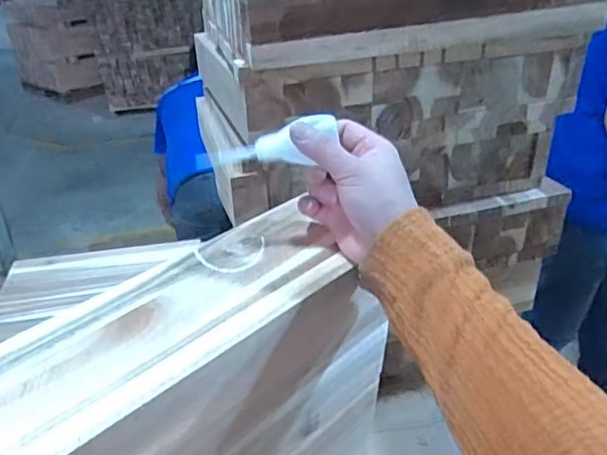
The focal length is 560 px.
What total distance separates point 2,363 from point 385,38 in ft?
1.333

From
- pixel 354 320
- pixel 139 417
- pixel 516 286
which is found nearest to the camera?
pixel 139 417

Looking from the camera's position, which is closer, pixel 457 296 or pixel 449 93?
pixel 457 296

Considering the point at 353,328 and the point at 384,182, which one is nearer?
the point at 384,182

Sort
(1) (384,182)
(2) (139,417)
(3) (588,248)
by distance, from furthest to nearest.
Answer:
(3) (588,248) → (1) (384,182) → (2) (139,417)

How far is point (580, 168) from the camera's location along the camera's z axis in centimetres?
131.0

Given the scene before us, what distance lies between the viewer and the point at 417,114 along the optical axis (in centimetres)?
65.9

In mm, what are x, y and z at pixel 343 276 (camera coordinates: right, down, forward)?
(28, 36, 407)

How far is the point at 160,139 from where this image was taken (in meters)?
1.892

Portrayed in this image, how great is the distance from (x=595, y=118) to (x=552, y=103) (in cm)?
63.7

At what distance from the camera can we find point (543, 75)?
0.686 meters

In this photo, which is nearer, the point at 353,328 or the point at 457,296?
the point at 457,296

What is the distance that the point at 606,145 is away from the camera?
4.124 ft

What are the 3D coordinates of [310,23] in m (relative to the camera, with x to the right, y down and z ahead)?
(0.005, -0.177, 0.501)

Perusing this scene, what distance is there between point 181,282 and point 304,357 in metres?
0.105

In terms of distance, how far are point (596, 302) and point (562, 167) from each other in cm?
41.8

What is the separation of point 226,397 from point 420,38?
36.7 centimetres

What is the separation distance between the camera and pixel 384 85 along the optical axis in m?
0.632

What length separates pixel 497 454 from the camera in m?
0.303

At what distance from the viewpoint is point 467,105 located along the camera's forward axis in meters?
0.674

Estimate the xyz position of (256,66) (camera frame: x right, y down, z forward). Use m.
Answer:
(-0.041, -0.140, 0.499)

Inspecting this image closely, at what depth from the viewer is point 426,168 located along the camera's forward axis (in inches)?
27.85

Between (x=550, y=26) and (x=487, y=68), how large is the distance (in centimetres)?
10.0
